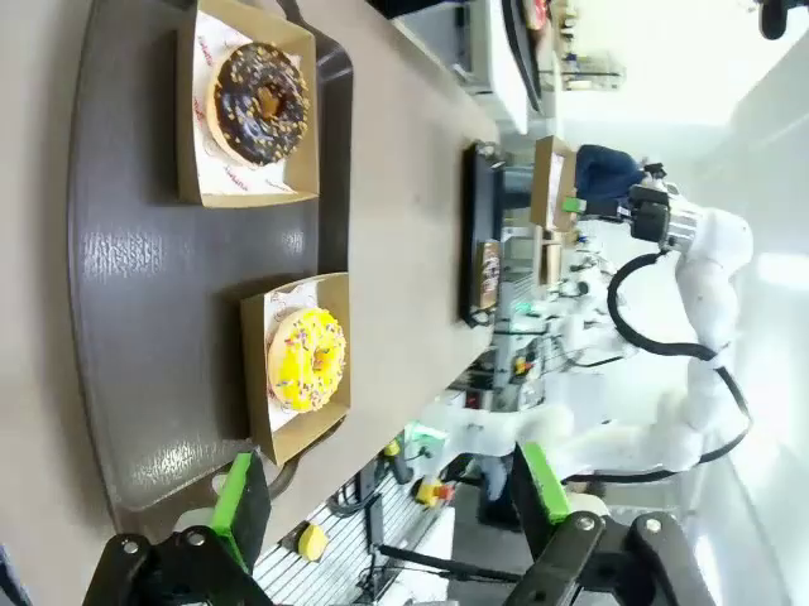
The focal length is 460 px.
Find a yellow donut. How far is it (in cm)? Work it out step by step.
Location: (307, 347)
Opposite edges: (306, 309), (306, 410)
Span in the image = 410 − 309 = 101 px
Real span ≈ 8.8 cm
Depth = focal length × real span / span in the image = 460 × 8.8 / 101 = 40.1 cm
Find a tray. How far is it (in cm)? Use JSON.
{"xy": [164, 268], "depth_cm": 27.2}
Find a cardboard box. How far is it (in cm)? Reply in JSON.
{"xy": [554, 158], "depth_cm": 63.4}
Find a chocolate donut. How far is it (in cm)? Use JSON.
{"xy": [257, 112], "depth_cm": 29.1}
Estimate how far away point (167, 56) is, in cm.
24.3
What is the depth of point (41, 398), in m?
0.192
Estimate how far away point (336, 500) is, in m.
0.795
